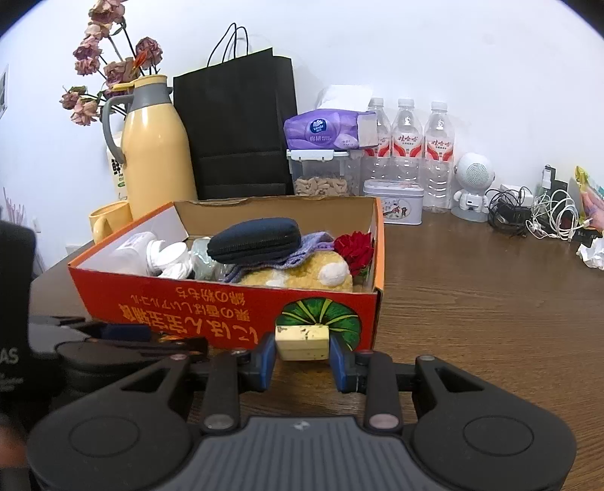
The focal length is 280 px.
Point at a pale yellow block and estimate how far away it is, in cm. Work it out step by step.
Location: (298, 343)
Endpoints: (301, 325), (302, 360)
Size in the image = √((302 − 301)² + (360 − 325)²) = 35 px
Actual size ≈ 1.9 cm
Distance = focal length × actual size ÷ size in the image = 280 × 1.9 ÷ 35 = 15.2 cm
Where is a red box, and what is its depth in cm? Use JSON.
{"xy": [233, 316], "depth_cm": 20.0}
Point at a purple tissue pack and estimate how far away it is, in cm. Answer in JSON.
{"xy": [319, 128], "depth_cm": 41.4}
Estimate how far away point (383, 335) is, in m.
0.233
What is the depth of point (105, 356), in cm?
10.9
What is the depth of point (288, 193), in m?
0.518
